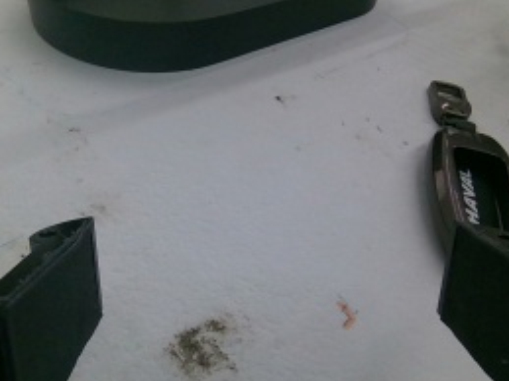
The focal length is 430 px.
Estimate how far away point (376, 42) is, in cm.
31.2
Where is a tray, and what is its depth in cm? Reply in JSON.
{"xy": [205, 22], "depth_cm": 24.2}
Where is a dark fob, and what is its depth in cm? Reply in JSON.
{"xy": [476, 185], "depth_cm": 20.2}
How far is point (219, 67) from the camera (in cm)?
26.4
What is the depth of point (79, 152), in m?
0.20
